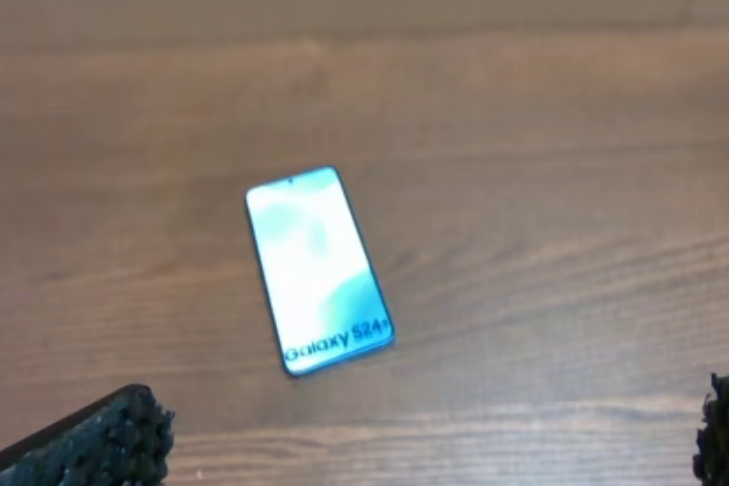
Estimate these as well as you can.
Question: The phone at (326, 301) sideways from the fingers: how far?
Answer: Should be 7.8 cm left.

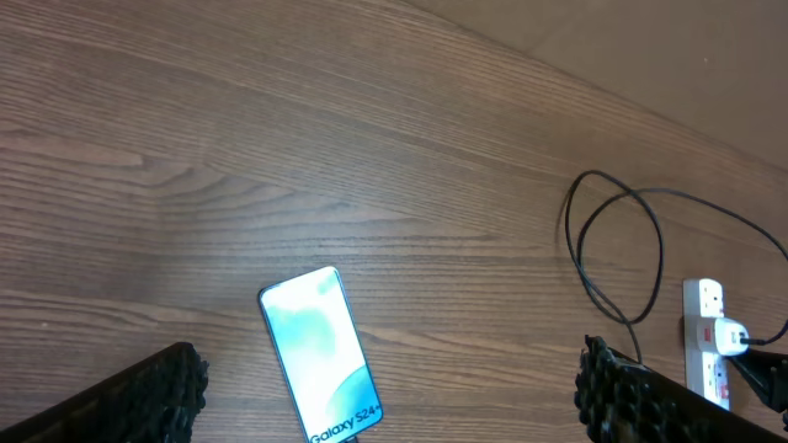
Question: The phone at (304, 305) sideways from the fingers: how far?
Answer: Should be 8.4 cm left.

